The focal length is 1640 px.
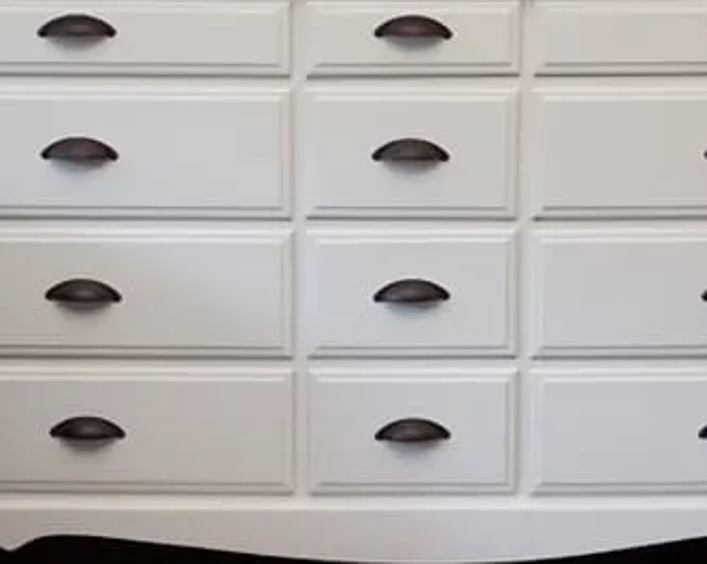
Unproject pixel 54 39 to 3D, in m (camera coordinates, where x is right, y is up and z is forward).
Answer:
(-0.42, 0.34, 2.33)

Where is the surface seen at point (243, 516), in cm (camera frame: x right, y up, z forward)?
(-16, -35, 244)

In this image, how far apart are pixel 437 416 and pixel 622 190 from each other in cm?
42

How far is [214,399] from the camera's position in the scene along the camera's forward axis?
2411 millimetres

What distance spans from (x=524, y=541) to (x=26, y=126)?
3.09 ft

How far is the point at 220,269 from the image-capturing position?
2.37 m

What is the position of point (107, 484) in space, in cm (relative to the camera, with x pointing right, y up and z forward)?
(-36, -30, 244)

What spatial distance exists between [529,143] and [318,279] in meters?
0.36

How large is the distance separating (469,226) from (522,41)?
0.28 m

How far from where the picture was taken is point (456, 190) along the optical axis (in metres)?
2.34

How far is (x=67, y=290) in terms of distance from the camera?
7.79ft

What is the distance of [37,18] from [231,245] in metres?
0.42

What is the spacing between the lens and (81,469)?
8.01 ft

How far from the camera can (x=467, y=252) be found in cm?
236

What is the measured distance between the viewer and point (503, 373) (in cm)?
239

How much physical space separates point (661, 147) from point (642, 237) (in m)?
0.13

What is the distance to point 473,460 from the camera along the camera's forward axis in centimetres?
242

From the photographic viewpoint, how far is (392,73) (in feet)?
7.63
